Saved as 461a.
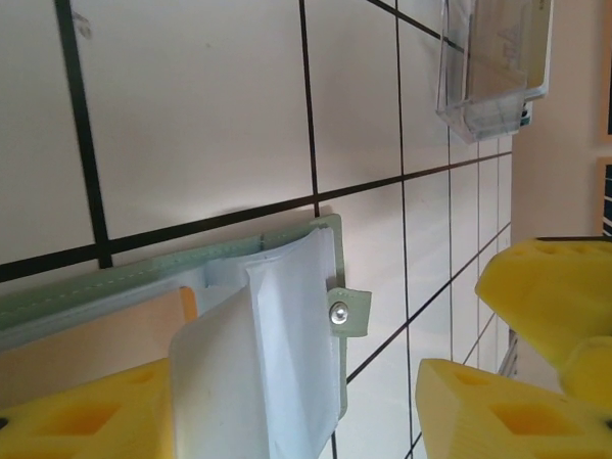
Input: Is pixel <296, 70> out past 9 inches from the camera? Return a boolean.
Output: false
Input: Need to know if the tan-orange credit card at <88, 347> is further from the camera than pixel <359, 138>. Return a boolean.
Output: false
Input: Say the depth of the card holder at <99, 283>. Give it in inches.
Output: 4.1 inches
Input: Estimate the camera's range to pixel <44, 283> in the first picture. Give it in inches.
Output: 3.7 inches
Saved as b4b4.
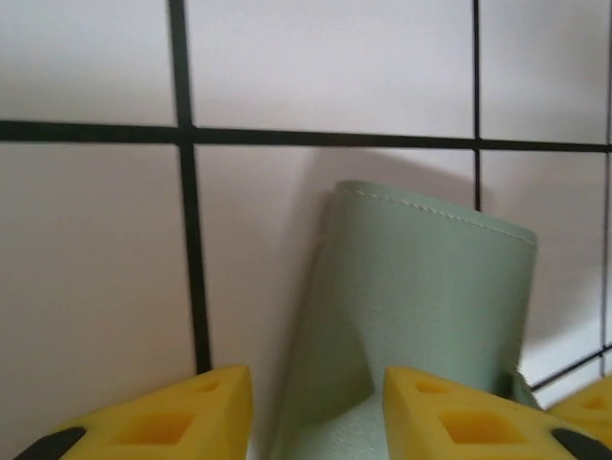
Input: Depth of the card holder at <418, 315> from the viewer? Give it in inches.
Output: 3.9 inches
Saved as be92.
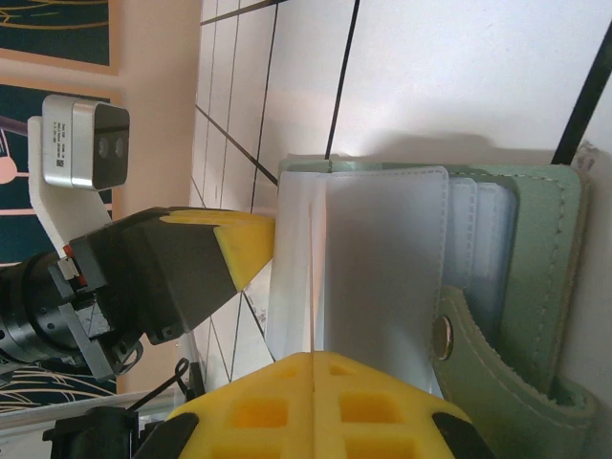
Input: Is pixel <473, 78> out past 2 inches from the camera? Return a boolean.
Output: true
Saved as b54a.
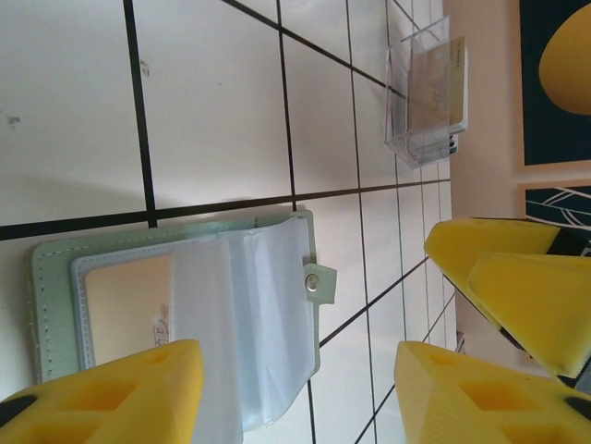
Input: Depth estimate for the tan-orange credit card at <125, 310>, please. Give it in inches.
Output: 4.9 inches
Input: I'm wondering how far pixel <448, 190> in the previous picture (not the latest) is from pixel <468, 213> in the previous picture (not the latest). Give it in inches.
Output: 0.3 inches
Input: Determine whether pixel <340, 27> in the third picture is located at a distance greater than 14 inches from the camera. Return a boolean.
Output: false
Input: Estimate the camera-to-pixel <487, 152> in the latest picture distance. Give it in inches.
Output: 25.8 inches
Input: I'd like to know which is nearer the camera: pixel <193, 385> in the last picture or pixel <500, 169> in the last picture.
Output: pixel <193, 385> in the last picture
